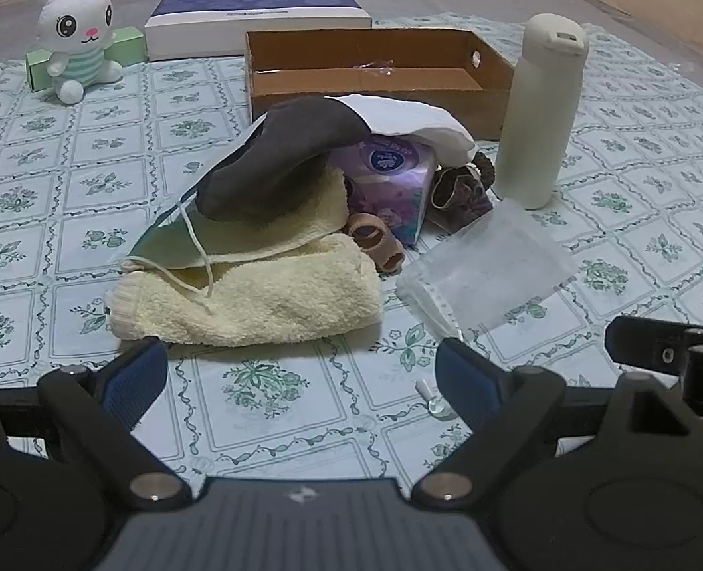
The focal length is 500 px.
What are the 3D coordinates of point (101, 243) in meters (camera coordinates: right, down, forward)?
(-0.210, -0.032, 0.380)

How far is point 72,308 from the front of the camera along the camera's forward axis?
1.075ft

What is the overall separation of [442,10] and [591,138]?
57.2cm

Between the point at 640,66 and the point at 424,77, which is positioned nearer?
the point at 424,77

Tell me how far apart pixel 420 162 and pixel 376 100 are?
0.237ft

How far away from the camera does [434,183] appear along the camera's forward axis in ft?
1.329

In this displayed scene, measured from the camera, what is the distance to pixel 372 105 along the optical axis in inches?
15.40

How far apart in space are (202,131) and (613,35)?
1.122 metres

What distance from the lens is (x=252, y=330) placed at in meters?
0.308

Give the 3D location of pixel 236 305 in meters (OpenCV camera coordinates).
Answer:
(-0.074, 0.014, 0.317)

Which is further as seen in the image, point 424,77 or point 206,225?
point 424,77

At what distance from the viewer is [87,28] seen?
1.686 feet

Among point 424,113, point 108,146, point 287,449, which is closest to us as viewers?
point 287,449

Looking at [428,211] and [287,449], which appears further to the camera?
[428,211]

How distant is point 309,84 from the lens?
0.610 m

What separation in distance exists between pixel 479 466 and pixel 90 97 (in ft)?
2.251

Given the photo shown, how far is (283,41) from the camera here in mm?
610

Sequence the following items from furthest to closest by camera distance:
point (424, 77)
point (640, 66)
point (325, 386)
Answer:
point (640, 66)
point (424, 77)
point (325, 386)

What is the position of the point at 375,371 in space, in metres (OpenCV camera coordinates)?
(0.016, 0.057, 0.325)

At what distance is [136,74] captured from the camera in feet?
2.074

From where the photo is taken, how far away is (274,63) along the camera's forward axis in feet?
2.063

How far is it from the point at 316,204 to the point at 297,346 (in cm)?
10.1

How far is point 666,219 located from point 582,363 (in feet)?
0.836
